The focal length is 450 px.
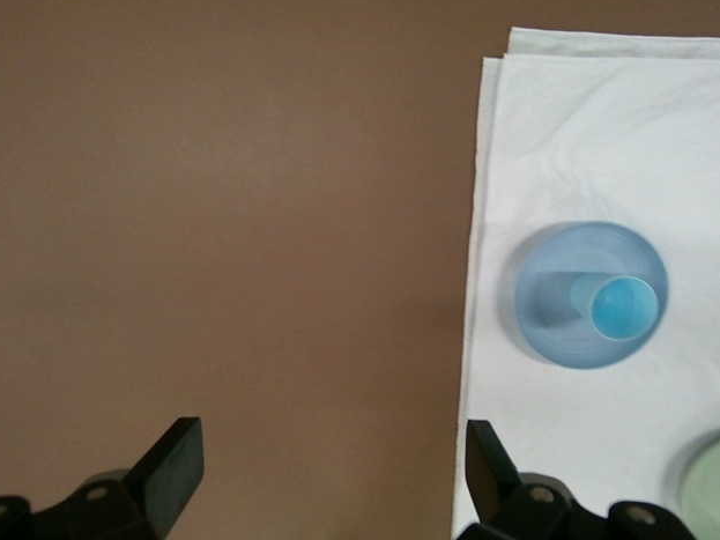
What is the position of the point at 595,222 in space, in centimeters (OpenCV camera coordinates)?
(30.5, -6.1, 57.7)

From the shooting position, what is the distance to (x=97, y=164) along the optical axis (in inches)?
24.15

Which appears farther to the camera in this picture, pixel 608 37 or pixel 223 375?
pixel 223 375

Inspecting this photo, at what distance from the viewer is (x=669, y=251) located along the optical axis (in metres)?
0.58

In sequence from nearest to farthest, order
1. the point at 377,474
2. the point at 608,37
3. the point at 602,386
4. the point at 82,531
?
the point at 82,531
the point at 608,37
the point at 602,386
the point at 377,474

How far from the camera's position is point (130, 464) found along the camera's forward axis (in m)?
0.69

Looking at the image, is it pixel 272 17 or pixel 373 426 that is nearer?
pixel 272 17

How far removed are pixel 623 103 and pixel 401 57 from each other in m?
0.28

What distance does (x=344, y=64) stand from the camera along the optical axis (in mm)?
571

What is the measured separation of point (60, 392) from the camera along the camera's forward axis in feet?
2.21

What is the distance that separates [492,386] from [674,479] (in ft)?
0.98

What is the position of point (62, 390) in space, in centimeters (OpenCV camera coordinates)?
(-45.1, 18.3, 67.4)

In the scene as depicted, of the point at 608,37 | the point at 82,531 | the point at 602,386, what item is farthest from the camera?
the point at 602,386

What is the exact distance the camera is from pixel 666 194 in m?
0.57

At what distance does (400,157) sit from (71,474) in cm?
70.1

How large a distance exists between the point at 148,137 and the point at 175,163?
0.05m

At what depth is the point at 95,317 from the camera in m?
0.65

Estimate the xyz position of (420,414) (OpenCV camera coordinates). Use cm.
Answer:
(8.7, 20.9, 64.3)

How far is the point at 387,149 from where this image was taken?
58.5cm

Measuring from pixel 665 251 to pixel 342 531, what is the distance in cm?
61.4

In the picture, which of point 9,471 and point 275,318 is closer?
point 275,318

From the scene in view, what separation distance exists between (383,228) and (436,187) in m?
0.09

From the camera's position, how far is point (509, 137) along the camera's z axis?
0.57 meters
